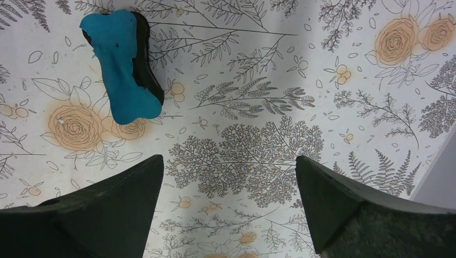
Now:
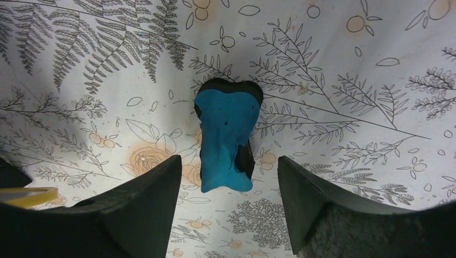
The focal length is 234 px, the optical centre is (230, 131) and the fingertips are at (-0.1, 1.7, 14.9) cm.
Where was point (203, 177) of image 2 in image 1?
[112, 106]
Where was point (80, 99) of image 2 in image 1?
out of view
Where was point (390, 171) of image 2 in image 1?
[283, 75]
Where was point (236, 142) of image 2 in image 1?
[130, 58]
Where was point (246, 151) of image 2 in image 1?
[142, 65]
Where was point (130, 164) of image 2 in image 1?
[50, 131]
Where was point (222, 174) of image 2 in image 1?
[132, 104]
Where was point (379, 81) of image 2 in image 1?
out of view
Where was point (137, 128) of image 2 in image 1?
[46, 87]
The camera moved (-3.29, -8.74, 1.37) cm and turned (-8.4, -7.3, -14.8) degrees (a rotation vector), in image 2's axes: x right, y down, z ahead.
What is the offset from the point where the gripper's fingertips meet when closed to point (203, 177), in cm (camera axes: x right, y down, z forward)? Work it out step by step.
Match in image 1: (112, 106)
Lens distortion: small
Corrected for the turn = (112, 106) rotated by (8.4, 7.3, 14.8) degrees = (158, 48)
Parallax in y = 48 − 177 = -129 px
Pixels from centre = 48 − 131 = -83 px
Depth = (focal length × move down − pixels from centre × move ahead) ÷ parallax = (234 × (-8.74) − (-83) × 1.37) ÷ (-129) = (-2045.16 − (-113.71)) ÷ (-129) = -1931.45 ÷ (-129) = 15.0 cm
Right of the camera = (x − centre x) × depth ÷ focal length = (203 − 230) × 15.0 ÷ 234 = -1.7 cm
Down from the camera = (y − centre y) × depth ÷ focal length = (177 − 131) × 15.0 ÷ 234 = 2.9 cm
From the fingertips = (right, down, depth) − fingertips = (-1.7, 2.9, 15.0) − (-0.1, 1.7, 14.9) = (-1.6, 1.2, 0.1) cm
Would the fingertips close on that exact spot? yes
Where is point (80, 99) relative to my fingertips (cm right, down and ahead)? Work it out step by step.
Match in image 1: out of view, so can't triangulate
Estimated depth ≈ 15.4 cm
Right of the camera = (x − centre x) × depth ÷ focal length = (80 − 230) × 15.4 ÷ 234 = -9.9 cm
Down from the camera = (y − centre y) × depth ÷ focal length = (99 − 131) × 15.4 ÷ 234 = -2.1 cm
From the fingertips = (right, down, depth) − fingertips = (-9.9, -2.1, 15.4) − (-0.1, 1.7, 14.9) = (-9.8, -3.8, 0.5) cm
Would the fingertips close on that exact spot? no
